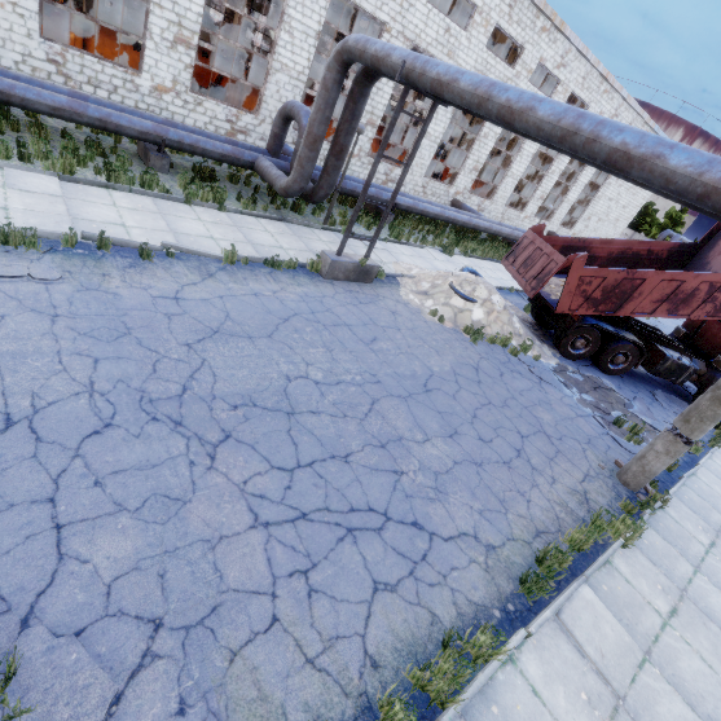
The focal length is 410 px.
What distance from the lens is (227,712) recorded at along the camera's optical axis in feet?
11.0

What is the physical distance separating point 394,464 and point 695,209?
5909mm

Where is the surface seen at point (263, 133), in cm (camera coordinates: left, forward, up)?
(422, 1762, 980)

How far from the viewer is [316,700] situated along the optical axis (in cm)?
366

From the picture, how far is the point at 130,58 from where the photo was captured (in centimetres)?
1580

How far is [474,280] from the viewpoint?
13.2m

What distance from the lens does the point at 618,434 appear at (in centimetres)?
1073

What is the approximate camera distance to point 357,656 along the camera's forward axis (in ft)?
13.4

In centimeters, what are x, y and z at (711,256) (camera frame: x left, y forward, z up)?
(-1186, 1428, 352)

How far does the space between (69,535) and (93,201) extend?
826 centimetres

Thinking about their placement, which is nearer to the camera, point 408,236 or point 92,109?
point 92,109

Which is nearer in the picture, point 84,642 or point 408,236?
point 84,642

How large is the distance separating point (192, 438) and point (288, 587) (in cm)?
217

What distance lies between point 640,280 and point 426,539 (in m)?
10.8

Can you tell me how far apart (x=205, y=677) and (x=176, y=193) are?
11719 millimetres

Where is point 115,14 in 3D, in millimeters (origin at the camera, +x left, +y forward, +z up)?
(16028, 26281, 22609)

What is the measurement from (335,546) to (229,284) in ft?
19.7

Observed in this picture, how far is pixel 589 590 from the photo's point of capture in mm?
5930

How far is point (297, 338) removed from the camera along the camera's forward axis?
8.16 metres

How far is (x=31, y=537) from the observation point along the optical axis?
12.2ft

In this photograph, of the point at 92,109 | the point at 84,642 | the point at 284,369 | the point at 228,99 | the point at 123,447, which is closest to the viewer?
the point at 84,642

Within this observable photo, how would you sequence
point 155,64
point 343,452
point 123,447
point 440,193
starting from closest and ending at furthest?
1. point 123,447
2. point 343,452
3. point 155,64
4. point 440,193

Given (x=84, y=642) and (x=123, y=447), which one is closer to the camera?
(x=84, y=642)
